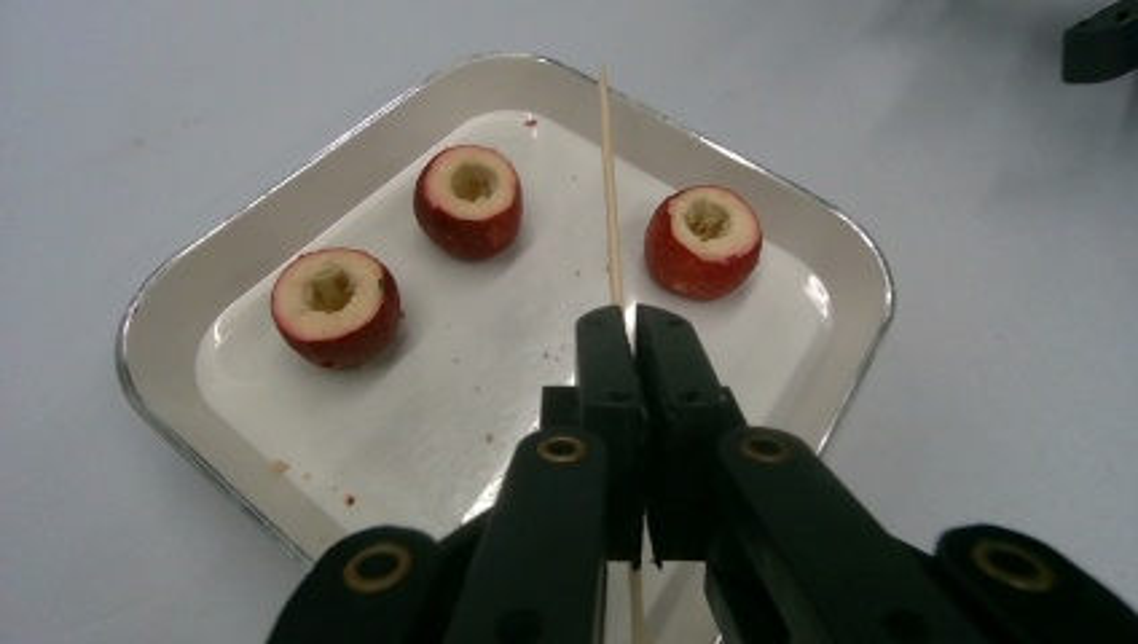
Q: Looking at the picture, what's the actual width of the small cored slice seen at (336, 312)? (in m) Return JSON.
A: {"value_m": 0.030}
